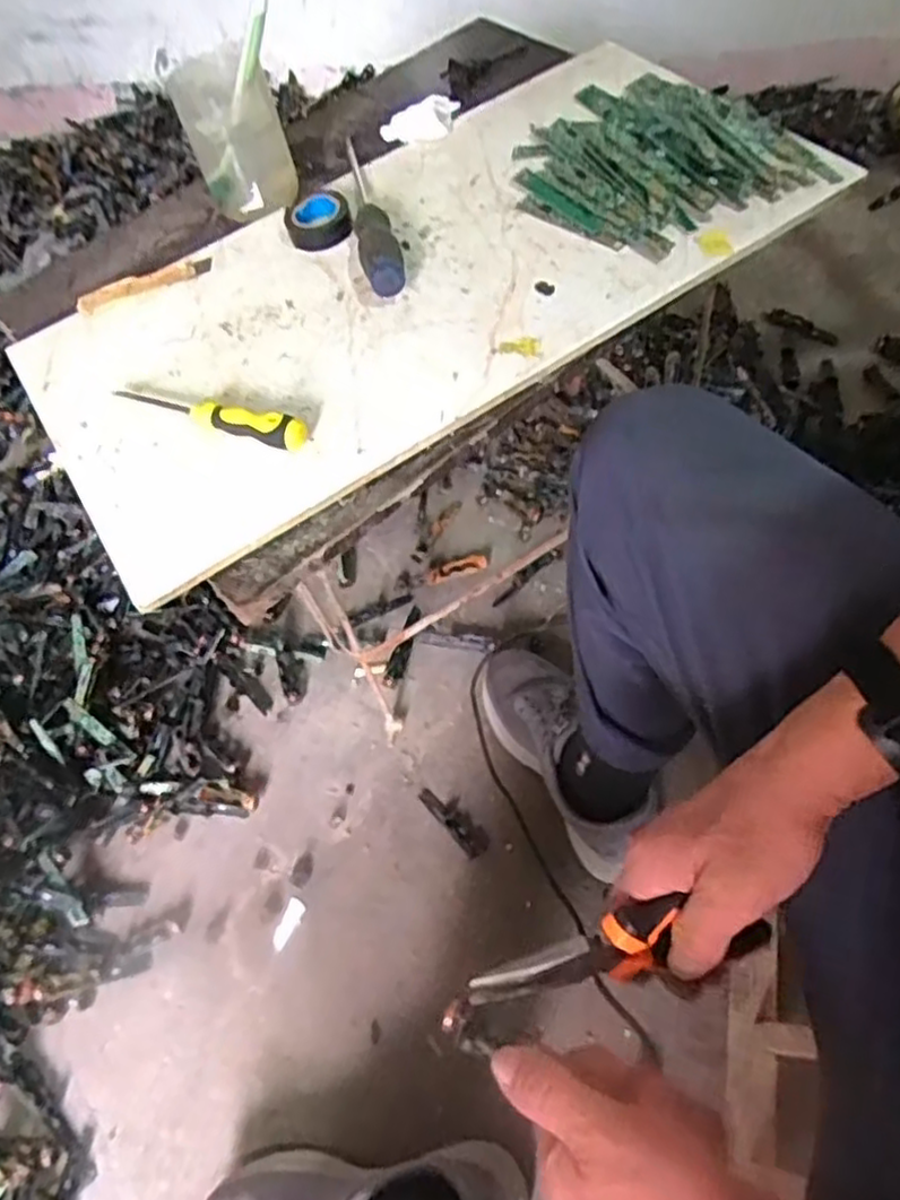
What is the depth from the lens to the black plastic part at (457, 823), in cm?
86.3
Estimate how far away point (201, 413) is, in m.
0.53
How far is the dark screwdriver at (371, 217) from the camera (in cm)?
64.9
